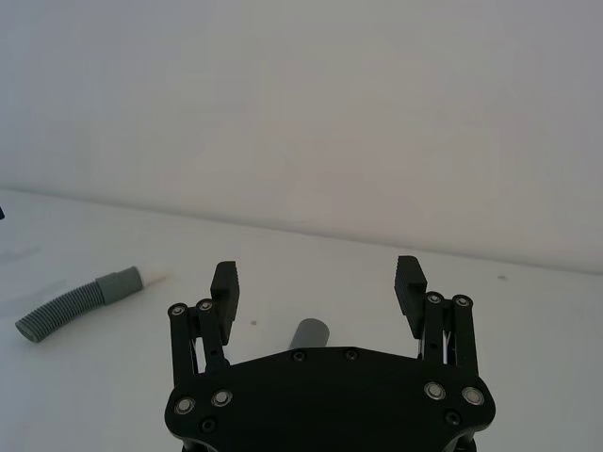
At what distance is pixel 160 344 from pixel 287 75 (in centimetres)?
29.8

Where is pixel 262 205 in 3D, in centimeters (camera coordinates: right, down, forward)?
(-5.5, -2.6, 49.5)

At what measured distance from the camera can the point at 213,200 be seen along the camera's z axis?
1.676ft

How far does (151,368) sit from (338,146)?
0.963 ft

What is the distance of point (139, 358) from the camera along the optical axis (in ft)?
1.020

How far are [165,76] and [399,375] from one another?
43.7 centimetres

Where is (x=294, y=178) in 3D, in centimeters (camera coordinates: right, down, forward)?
(-1.1, -5.9, 46.2)

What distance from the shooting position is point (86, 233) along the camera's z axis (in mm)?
476

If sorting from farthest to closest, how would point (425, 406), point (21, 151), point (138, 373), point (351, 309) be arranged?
point (21, 151) > point (351, 309) > point (138, 373) > point (425, 406)

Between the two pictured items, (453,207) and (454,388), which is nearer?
(454,388)

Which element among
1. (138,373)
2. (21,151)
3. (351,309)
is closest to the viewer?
(138,373)

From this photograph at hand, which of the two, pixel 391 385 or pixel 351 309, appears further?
pixel 351 309

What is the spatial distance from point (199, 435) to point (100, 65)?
483mm

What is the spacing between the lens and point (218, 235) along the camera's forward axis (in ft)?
1.565

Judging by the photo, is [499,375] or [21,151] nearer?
[499,375]

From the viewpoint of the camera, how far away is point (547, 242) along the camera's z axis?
0.423 metres

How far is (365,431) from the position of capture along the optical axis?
0.095 m

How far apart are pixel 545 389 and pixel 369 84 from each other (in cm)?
32.2

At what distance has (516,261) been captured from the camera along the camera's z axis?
1.461ft

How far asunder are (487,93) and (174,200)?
411 millimetres

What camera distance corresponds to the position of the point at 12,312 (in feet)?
1.151

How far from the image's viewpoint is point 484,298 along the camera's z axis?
390 mm

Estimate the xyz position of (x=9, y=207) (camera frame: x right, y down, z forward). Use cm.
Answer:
(-41.5, -2.5, 51.7)
